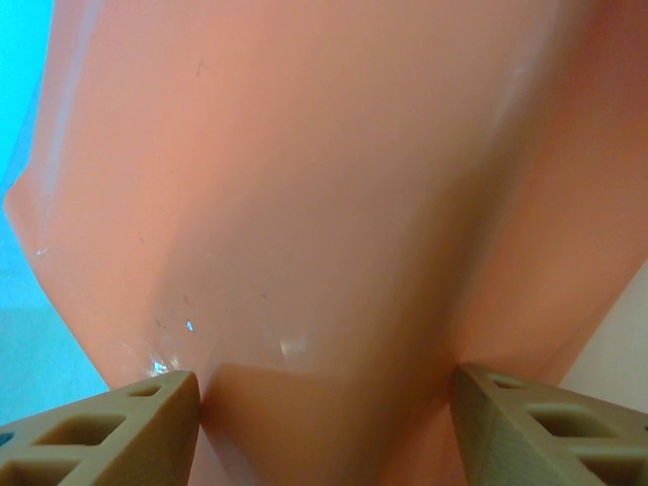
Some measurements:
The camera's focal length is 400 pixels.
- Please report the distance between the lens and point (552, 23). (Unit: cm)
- approximately 6.8 cm
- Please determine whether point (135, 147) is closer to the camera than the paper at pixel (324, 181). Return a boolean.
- false
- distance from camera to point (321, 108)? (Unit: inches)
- approximately 3.4 in
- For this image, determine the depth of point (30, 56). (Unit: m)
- approximately 0.406 m
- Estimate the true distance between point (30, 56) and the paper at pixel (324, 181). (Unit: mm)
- approximately 476 mm
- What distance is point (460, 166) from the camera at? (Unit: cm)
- approximately 7.1 cm
